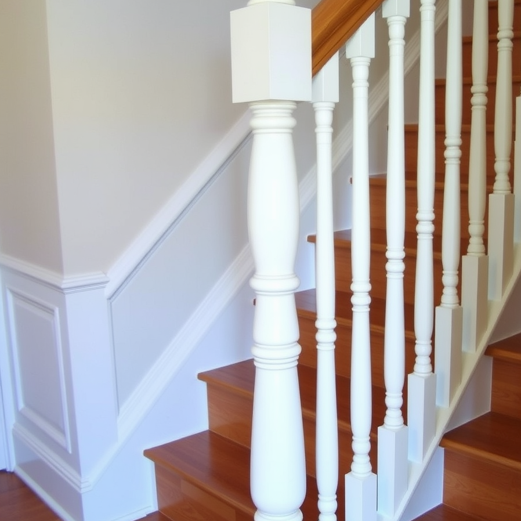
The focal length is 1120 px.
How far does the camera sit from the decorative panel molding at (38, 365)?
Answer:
Approx. 10.4 feet.
